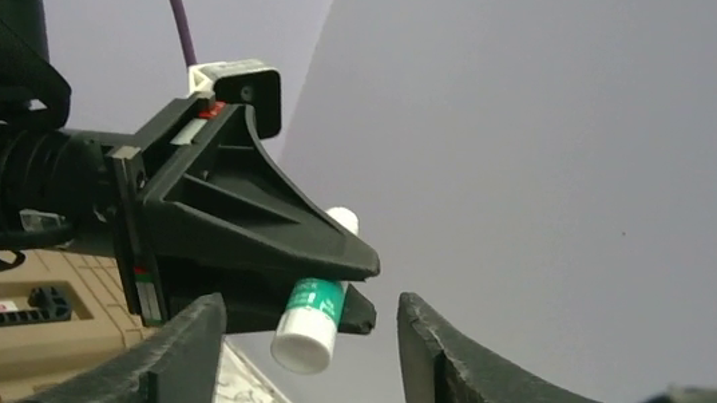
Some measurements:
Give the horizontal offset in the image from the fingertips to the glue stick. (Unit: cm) left by 0.3
